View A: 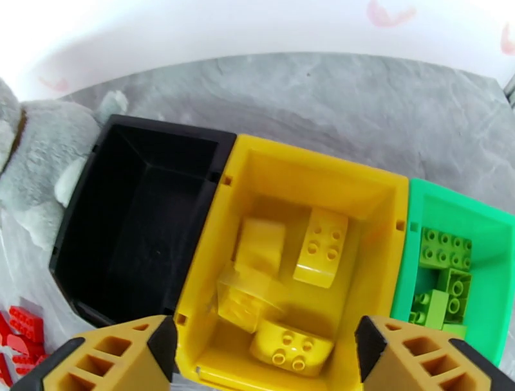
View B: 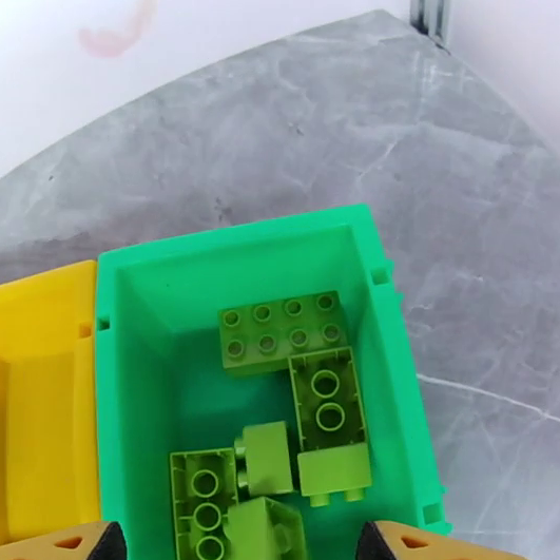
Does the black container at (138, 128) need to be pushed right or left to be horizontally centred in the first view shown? Right
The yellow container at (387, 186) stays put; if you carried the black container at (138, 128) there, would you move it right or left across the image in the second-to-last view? Right
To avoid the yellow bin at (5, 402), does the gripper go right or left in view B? Right
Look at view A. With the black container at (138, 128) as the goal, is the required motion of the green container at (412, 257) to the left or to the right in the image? Left
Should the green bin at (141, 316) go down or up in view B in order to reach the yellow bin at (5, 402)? Down
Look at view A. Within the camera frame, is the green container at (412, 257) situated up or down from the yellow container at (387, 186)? Down
